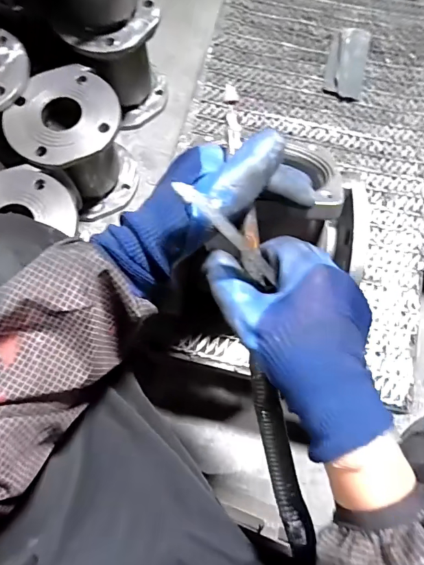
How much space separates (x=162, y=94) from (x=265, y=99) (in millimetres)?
308

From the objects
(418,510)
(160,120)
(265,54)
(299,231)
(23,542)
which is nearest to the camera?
(418,510)

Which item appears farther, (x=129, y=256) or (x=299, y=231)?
(x=299, y=231)

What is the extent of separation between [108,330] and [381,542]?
204 millimetres

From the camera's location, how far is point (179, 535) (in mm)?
337

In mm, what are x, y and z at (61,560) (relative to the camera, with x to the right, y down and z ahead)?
(-107, 198, 288)

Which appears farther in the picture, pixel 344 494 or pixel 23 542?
pixel 23 542

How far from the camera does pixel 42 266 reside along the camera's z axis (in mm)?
242

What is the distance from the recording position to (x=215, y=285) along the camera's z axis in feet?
0.934

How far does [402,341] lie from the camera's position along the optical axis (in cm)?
53.4

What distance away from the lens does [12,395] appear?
0.235m

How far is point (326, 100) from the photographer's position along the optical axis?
2.130 feet

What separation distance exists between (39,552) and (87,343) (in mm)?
158

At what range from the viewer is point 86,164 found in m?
0.703

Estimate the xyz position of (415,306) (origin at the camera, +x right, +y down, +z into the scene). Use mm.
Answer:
(275, 32, 549)

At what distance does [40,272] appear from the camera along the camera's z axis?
240mm

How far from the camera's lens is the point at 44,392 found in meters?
0.244

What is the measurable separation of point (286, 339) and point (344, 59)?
57.6 centimetres

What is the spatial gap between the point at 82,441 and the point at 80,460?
0.014m

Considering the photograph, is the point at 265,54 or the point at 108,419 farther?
the point at 265,54

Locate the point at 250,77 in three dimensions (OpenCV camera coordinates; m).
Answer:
(0.063, -0.332, 0.659)

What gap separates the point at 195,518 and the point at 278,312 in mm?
210

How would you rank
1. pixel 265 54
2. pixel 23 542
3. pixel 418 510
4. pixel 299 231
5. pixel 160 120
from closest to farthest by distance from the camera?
pixel 418 510, pixel 23 542, pixel 299 231, pixel 265 54, pixel 160 120
